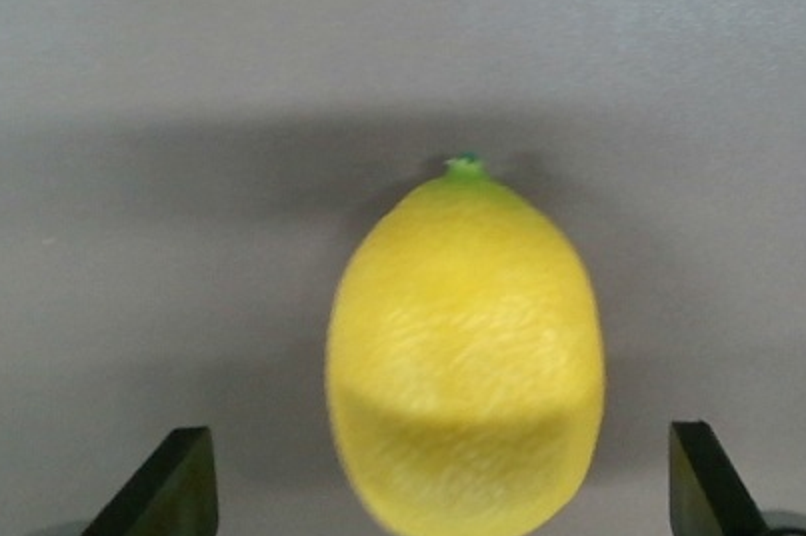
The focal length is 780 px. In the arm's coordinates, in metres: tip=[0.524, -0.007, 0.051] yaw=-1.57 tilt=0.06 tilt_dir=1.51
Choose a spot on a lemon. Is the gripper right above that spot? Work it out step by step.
Lemon: at (467, 363)
Where the gripper would land: (444, 436)
Error right in the image ≈ 0.005 m
Error up in the image ≈ 0.018 m
Image right, in the arm's axes = (cos(yaw), sin(yaw)) = (cos(-1.57), sin(-1.57)) = (0.001, -1.000)
Image up, in the arm's axes = (-sin(yaw), cos(yaw)) = (1.000, 0.001)
Move = error right × image right + error up × image up = 0.005 × (0.001, -1.000) + 0.018 × (1.000, 0.001) = (0.018, -0.005) m
Goal = tip + move = (0.524, -0.007) + (0.018, -0.005) = (0.542, -0.012) m
Length of the move = √(0.018² + (-0.005)²) = 0.019 m
Lined up (within 0.02 m)? 0.019 < 0.02, so yes
